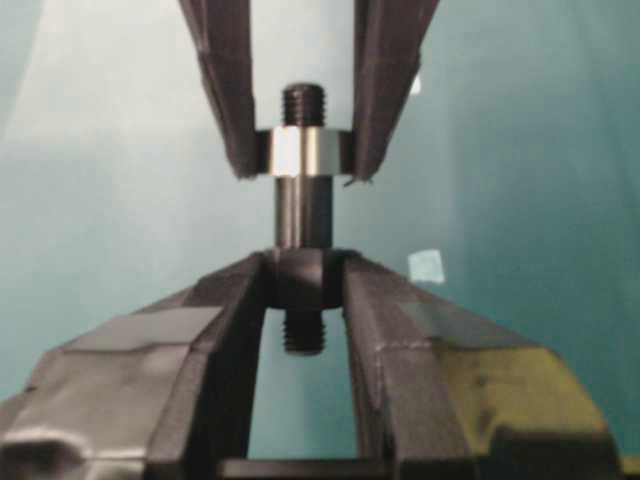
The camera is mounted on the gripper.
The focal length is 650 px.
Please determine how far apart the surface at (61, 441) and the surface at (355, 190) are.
0.194 metres
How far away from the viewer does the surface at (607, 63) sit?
0.257 metres
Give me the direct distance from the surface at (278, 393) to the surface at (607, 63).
0.181 metres
